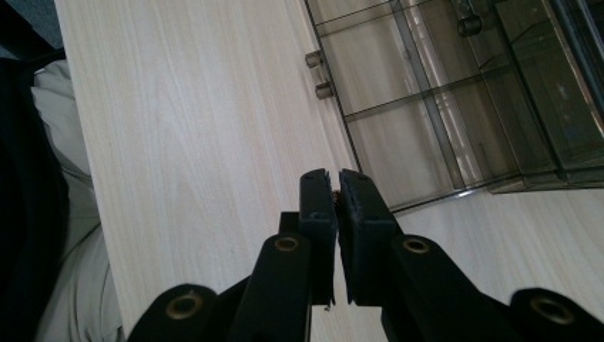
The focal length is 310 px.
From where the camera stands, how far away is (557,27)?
0.136 metres

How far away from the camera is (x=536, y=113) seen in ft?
0.536

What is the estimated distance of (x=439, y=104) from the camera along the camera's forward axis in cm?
23.4

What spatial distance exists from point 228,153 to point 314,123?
0.070 m

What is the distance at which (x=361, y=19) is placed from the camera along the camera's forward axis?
243 mm

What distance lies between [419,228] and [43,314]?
0.380 m

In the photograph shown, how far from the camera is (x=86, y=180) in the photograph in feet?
1.138

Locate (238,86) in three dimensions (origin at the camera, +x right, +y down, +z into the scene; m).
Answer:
(-0.049, -0.066, 0.243)

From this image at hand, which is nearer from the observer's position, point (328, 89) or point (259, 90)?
point (328, 89)

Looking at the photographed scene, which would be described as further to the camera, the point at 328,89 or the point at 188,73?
the point at 188,73

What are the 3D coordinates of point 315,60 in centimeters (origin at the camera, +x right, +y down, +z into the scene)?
(1.0, -7.9, 22.3)

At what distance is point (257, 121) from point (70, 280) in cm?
27.3

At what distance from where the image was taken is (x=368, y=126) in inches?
9.25

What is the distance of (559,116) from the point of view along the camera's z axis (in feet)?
0.493

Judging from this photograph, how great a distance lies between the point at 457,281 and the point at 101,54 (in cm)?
29.6

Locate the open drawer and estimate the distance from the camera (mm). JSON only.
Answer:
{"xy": [412, 121], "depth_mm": 234}

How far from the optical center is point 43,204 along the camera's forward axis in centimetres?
30.8
